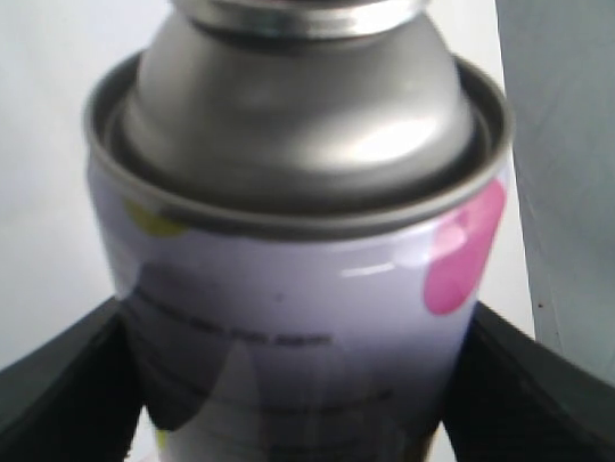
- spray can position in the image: (x=298, y=259)
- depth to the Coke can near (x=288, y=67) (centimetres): Coke can not found
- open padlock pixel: not in view
